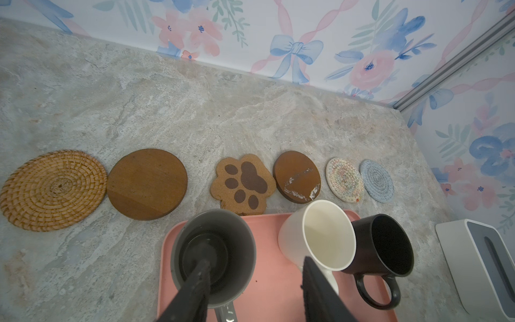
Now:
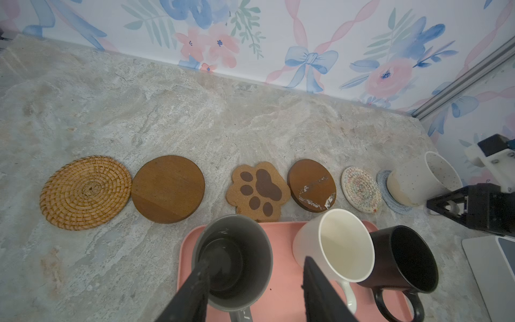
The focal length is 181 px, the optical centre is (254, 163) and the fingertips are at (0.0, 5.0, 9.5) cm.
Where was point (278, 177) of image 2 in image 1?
[264, 169]
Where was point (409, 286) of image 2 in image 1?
[387, 271]
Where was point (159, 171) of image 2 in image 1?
[137, 166]
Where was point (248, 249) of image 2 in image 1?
[232, 243]
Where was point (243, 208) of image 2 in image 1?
[228, 202]
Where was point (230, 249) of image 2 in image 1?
[215, 244]
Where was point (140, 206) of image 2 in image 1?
[117, 203]
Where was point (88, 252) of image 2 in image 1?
[59, 254]
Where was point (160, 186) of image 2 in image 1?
[139, 182]
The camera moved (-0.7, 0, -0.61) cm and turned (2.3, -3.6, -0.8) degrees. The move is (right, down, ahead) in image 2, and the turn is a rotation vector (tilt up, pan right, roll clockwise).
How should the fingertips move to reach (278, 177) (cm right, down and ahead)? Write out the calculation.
Match in image 1: (264, 169)
Lens distortion: small
Corrected for the turn = (264, 169) rotated by (-2.3, 3.6, 0.8) degrees = (275, 177)
Parallax in x = 275 - 278 = -3 px, too small to triangulate
Depth ~ 35.7 cm
Right of the camera ~ 4.9 cm
Down from the camera ~ 2.5 cm
Offset = (right, down, depth) - fingertips = (4.9, 2.5, 35.7) - (0.0, 5.0, 9.5) = (4.9, -2.5, 26.2) cm
Is that point where the fingertips would close? no
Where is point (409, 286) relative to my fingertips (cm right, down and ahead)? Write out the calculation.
Match in image 1: (387, 271)
Lens distortion: small
Corrected for the turn = (387, 271) rotated by (-2.3, 3.6, 0.8) degrees = (408, 289)
Parallax in y = 289 - 286 = 3 px, too small to triangulate
Depth ~ 23.4 cm
Right of the camera ~ 20.2 cm
Down from the camera ~ 14.9 cm
Offset = (right, down, depth) - fingertips = (20.2, 14.9, 23.4) - (0.0, 5.0, 9.5) = (20.2, 9.9, 13.9) cm
Is that point where the fingertips would close? no
